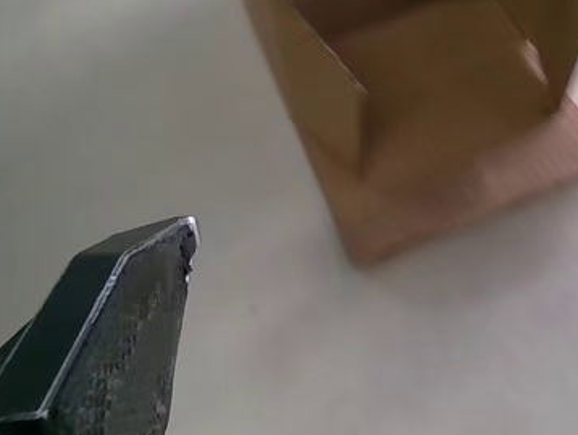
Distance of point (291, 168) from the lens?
It's 23.3cm away.
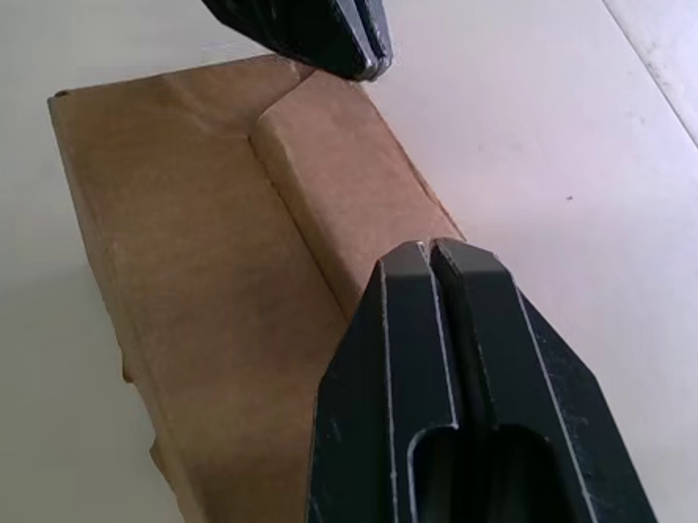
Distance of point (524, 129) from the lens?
It's 23.9cm away.
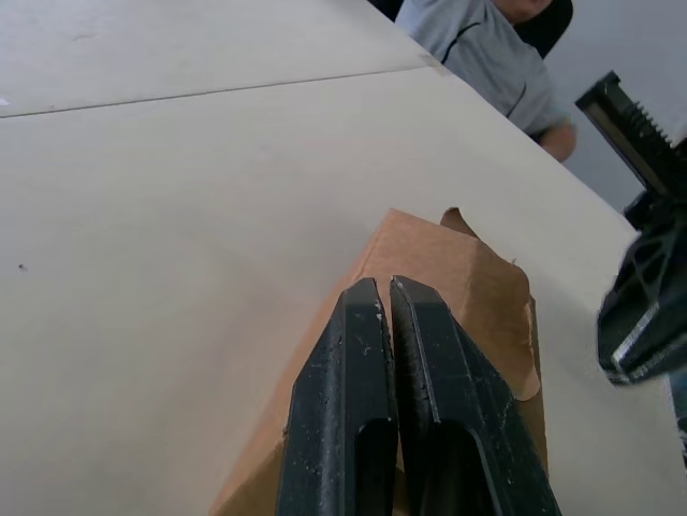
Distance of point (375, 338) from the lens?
It's 7.0cm away.
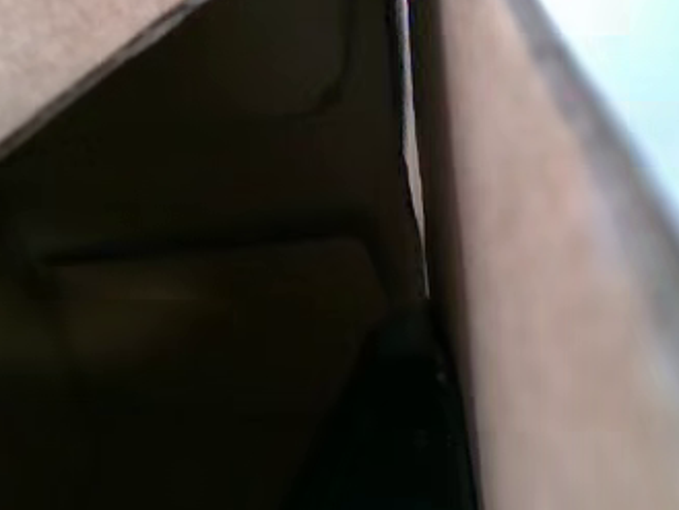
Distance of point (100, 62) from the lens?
It's 5.7cm away.
